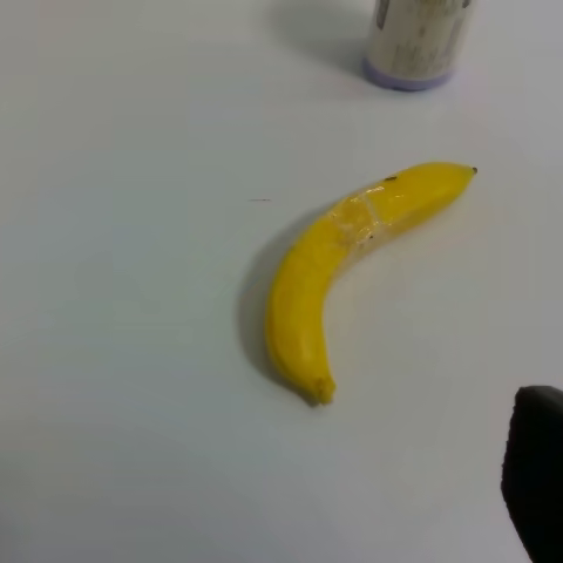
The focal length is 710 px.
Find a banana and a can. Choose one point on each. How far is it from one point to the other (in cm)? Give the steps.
Banana: at (341, 260), depth ≈ 39.8 cm
Can: at (416, 45), depth ≈ 45.8 cm
Difference in the image plane ≈ 15.1 cm
Depth difference = 45.8 - 39.8 = 6.0 cm
Distance = √(difference in the image plane² + depth difference²) = √(15.1² + 6.0²) = 16.2 cm
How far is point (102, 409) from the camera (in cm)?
37.4
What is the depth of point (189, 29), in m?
0.535
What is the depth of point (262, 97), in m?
0.496
